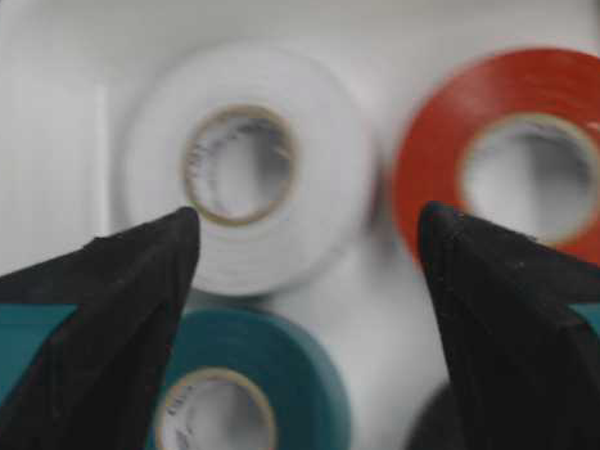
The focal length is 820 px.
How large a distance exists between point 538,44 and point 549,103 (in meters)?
0.031

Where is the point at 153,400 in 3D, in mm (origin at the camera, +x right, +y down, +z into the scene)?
(-25, 30, 140)

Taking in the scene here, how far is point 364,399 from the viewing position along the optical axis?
0.783 feet

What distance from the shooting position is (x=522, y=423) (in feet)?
0.412

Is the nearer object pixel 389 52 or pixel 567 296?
pixel 567 296

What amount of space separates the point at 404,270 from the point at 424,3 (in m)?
0.079

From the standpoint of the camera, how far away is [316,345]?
23.9cm

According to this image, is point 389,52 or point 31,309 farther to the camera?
point 389,52

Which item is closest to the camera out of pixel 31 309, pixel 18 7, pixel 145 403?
pixel 31 309

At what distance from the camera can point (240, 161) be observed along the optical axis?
0.257 m

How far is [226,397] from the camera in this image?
0.816 feet

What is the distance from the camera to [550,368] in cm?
9.7

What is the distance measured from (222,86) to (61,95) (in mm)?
55

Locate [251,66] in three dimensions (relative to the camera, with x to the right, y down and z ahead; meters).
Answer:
(-0.014, -0.047, 0.241)

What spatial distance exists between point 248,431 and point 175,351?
3.4 cm

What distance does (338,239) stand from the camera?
0.228 meters

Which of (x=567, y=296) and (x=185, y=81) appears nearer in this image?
(x=567, y=296)

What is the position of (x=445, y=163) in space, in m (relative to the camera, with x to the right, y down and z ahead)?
(0.039, -0.016, 0.219)

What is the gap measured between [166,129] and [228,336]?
66 millimetres

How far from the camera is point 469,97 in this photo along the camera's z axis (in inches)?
8.65

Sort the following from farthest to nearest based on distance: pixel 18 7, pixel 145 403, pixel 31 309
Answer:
1. pixel 18 7
2. pixel 145 403
3. pixel 31 309

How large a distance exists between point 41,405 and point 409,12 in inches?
7.29

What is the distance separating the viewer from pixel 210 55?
0.246 meters
